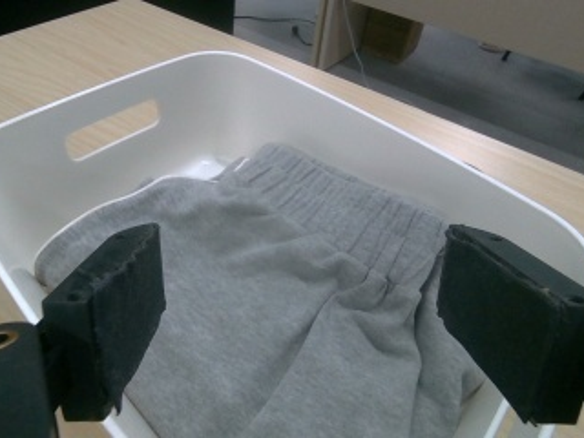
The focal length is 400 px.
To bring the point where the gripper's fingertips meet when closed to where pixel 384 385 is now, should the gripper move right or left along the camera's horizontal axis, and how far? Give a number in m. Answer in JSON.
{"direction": "right", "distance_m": 0.046}

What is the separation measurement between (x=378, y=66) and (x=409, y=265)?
1987mm

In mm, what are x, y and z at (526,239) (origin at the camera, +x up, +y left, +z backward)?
(-11, -121, -213)

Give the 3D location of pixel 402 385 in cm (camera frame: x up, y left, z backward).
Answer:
(-8.6, -5.6, -20.7)

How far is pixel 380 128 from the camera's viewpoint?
245 millimetres

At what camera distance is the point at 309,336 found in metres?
0.212

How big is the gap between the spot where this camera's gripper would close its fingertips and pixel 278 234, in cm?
13.5

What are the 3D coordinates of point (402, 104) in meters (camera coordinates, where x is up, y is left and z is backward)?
(0.126, -0.121, -0.447)

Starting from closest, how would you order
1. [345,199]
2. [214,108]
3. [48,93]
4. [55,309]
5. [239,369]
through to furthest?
[55,309] → [239,369] → [345,199] → [214,108] → [48,93]

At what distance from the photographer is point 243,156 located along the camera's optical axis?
33.2 centimetres

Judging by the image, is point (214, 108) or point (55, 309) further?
point (214, 108)

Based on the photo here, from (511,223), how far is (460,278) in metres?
0.147

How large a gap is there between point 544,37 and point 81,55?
154.6cm

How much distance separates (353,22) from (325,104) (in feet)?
5.625

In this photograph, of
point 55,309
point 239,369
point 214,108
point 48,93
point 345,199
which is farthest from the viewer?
point 48,93

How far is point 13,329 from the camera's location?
59 mm

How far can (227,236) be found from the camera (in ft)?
0.818

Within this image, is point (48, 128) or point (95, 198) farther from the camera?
point (95, 198)

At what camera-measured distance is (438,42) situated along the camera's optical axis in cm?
226.9

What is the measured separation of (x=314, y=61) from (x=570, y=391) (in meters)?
1.822

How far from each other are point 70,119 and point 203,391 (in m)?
0.178

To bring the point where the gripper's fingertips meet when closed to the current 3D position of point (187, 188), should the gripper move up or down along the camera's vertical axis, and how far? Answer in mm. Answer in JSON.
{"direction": "up", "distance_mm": 26}

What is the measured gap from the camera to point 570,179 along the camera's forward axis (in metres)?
0.388

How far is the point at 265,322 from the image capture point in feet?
0.716

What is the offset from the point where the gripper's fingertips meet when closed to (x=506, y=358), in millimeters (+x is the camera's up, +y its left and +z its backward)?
(-20, -40, 35)

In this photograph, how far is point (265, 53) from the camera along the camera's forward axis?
50.1 cm

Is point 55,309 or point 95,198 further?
point 95,198
